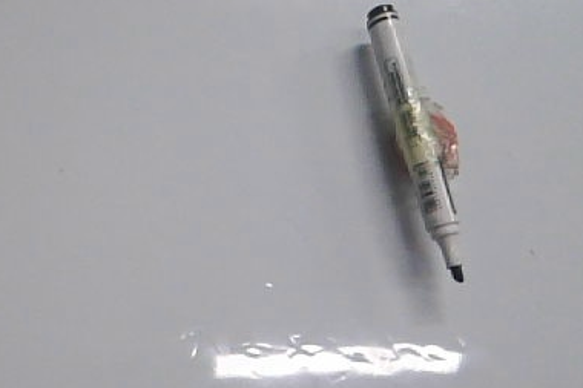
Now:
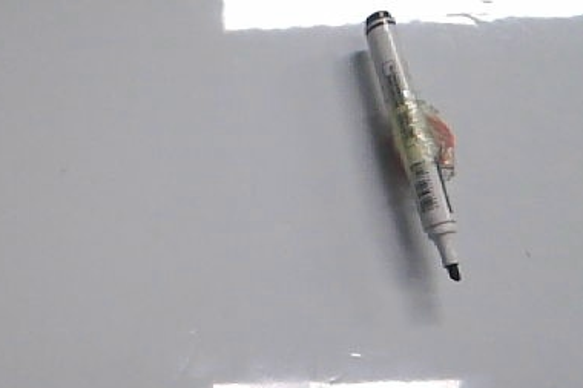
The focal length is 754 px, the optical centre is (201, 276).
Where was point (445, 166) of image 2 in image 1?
[448, 165]
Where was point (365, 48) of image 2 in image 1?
[368, 42]
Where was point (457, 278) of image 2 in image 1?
[461, 279]
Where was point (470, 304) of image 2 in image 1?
[474, 303]
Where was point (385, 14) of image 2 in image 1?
[389, 8]
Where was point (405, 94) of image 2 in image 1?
[409, 92]
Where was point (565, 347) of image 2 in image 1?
[568, 345]
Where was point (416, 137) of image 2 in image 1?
[420, 136]
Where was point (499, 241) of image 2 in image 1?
[504, 238]
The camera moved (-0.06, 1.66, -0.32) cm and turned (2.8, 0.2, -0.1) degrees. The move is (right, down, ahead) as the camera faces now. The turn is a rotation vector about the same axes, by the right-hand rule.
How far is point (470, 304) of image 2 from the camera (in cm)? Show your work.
Match in image 1: (474, 303)
Lens distortion: small
With the camera's turn undone = (474, 303) rotated by (-2.8, -0.2, 0.1) degrees = (472, 340)
Disparity in y = 340 − 304 = 36 px
Pixels from centre = 340 − 276 = 64 px
Depth = (focal length × move down − pixels from centre × move ahead) / disparity = (754 × 1.66 − 64 × (-0.32)) / 36 = (1251.64 − (-20.48)) / 36 = 1272.12 / 36 = 35.3 cm
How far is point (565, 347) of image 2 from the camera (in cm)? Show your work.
Match in image 1: (568, 345)
Lens distortion: small
With the camera's turn undone = (568, 345) rotated by (-2.8, -0.2, 0.1) degrees = (567, 383)
Disparity in y = 383 − 347 = 36 px
Pixels from centre = 383 − 276 = 107 px
Depth = (focal length × move down − pixels from centre × move ahead) / disparity = (754 × 1.66 − 107 × (-0.32)) / 36 = (1251.64 − (-34.24)) / 36 = 1285.88 / 36 = 35.7 cm
